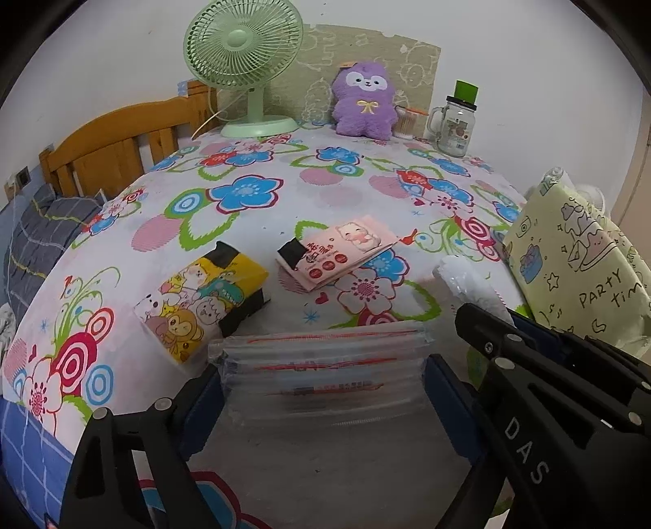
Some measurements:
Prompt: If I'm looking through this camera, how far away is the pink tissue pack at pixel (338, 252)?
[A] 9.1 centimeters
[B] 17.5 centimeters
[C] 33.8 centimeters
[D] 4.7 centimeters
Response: [B] 17.5 centimeters

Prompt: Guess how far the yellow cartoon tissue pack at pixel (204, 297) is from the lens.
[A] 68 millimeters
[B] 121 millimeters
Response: [B] 121 millimeters

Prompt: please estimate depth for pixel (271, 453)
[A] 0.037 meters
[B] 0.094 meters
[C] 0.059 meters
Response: [B] 0.094 meters

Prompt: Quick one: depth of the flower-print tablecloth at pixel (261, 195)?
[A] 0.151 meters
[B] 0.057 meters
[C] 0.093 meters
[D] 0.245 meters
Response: [D] 0.245 meters

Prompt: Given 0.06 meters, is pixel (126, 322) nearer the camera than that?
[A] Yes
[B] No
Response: [B] No

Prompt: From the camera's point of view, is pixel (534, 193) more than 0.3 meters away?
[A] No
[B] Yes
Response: [A] No

